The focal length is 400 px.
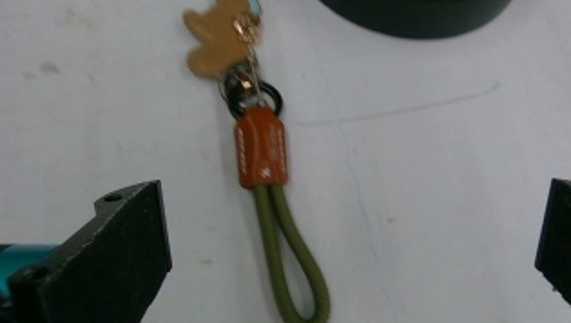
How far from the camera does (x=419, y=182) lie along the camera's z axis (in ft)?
0.64

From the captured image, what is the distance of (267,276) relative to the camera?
17.6cm

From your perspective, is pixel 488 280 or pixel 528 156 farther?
pixel 528 156

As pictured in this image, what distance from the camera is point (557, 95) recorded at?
21.4 centimetres

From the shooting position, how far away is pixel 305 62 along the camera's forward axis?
21.6cm

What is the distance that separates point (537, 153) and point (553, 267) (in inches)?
5.50

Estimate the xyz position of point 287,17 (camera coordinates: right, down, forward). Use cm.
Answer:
(0.1, -8.1, 22.5)

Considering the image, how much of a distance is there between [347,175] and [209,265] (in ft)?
0.26

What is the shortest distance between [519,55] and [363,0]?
99mm

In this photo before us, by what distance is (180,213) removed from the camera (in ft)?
0.61

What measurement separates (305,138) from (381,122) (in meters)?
0.04

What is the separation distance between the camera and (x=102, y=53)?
213 millimetres

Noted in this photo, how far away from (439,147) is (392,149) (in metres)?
0.03

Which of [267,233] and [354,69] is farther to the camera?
[354,69]

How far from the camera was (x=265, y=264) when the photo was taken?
178mm

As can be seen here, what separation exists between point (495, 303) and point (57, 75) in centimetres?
24.2

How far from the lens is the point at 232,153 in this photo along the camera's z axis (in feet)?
0.64

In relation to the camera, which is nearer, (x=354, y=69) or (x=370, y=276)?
(x=370, y=276)

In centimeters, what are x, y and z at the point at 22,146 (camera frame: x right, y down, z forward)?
(-12.4, -0.7, 19.4)

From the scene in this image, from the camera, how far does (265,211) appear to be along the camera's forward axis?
177 mm

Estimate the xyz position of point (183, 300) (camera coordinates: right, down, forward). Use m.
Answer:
(-0.044, 0.061, 0.172)
